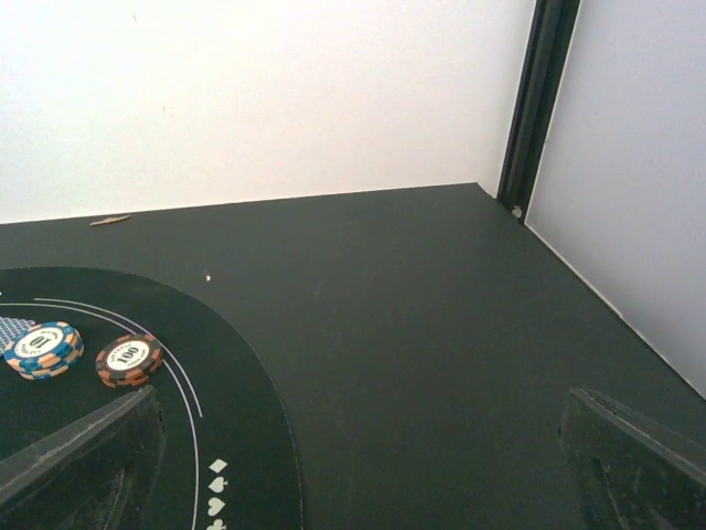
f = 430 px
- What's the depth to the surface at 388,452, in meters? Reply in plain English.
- The depth of the surface at 388,452 is 0.237 meters.
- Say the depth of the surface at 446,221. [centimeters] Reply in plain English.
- From where the picture was taken, the surface at 446,221 is about 45.6 centimeters away.
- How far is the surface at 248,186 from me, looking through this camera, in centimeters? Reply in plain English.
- The depth of the surface at 248,186 is 49.2 centimeters.
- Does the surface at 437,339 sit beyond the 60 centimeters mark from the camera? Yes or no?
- no
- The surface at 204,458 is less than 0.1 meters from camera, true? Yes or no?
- no
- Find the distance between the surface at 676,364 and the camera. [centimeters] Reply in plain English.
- The surface at 676,364 has a depth from the camera of 34.9 centimeters.
